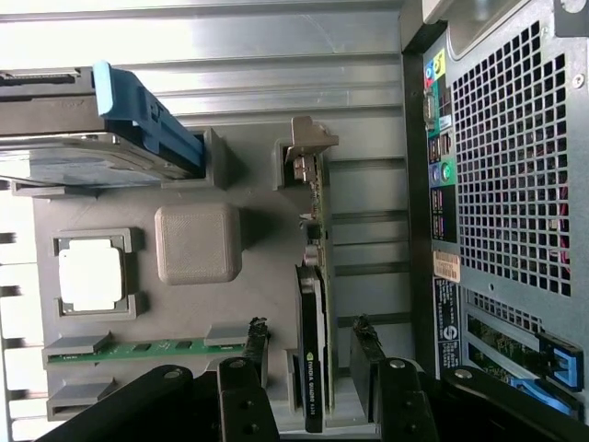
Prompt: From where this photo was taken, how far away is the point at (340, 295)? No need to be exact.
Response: about 0.28 m

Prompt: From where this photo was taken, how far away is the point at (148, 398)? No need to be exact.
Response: about 0.08 m

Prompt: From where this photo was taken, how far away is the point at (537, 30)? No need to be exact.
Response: about 0.15 m

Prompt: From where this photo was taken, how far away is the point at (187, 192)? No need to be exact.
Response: about 0.26 m

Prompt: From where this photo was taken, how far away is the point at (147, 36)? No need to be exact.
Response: about 0.27 m

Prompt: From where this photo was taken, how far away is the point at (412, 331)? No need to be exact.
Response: about 0.27 m

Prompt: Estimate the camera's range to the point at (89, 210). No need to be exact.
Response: about 0.26 m

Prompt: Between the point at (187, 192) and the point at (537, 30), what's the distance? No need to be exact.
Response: about 0.22 m

